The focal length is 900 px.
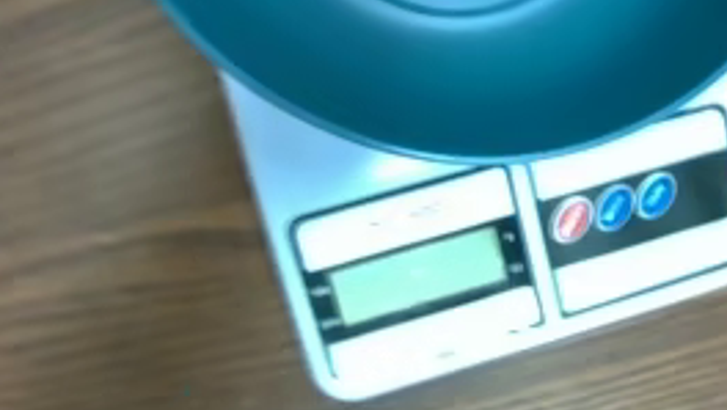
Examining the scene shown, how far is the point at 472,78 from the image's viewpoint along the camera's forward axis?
0.764 ft

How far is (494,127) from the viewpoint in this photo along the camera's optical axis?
0.205m

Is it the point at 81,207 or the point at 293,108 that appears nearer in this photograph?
the point at 293,108

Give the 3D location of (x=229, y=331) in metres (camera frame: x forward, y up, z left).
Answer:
(0.296, -0.040, 0.040)

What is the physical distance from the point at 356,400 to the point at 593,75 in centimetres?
13.8

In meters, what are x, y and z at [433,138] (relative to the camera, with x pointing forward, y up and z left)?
(0.196, 0.014, -0.016)

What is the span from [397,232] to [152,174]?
7.7cm

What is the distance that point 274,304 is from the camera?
296mm

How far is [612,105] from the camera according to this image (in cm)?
20.1

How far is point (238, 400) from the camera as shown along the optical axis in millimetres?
299

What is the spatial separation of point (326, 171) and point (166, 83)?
5.8cm

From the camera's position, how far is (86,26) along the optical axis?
0.286m

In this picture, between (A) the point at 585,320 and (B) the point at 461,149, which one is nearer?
(B) the point at 461,149

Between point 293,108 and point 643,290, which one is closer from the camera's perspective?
point 293,108

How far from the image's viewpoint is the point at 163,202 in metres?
0.292

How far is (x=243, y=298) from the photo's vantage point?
0.295 metres

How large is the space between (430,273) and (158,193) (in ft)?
0.285

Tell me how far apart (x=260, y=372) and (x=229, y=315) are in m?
0.021

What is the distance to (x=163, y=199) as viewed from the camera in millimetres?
292

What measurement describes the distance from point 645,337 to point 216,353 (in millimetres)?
142

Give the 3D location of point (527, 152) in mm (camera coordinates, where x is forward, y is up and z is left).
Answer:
(190, 11, -35)
